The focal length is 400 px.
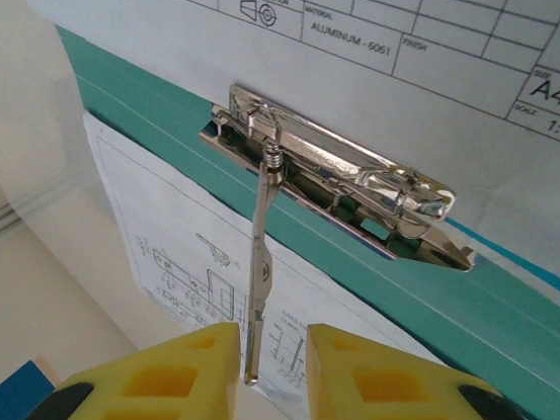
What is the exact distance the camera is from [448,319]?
0.13 meters

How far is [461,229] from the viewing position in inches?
4.21

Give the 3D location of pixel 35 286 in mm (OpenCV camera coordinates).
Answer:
(-442, 139, 706)

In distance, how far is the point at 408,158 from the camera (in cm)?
10.4

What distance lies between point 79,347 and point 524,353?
741 millimetres

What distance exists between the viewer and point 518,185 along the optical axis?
0.09 meters

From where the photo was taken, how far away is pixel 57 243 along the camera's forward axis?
0.60 m

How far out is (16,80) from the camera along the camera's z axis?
0.28m

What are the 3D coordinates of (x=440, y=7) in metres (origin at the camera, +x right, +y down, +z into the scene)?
(0.032, -0.040, 0.078)

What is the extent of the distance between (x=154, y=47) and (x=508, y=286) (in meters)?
0.14

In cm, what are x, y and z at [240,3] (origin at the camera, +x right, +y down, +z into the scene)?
(-1.1, -5.8, 10.9)

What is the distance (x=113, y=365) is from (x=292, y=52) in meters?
0.09

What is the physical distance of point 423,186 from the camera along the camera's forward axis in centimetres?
10.6

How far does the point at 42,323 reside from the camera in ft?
2.25

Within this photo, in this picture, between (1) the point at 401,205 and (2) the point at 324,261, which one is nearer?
(1) the point at 401,205

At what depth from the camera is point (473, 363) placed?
0.450 ft

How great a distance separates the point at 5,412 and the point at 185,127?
0.70m

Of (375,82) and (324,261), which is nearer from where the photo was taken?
(375,82)

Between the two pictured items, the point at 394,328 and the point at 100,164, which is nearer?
the point at 394,328

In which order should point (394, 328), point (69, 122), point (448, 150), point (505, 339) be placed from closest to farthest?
point (448, 150)
point (505, 339)
point (394, 328)
point (69, 122)

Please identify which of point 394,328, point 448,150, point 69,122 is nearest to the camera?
point 448,150

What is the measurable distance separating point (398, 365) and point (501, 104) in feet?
0.18

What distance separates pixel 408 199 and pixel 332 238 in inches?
1.66
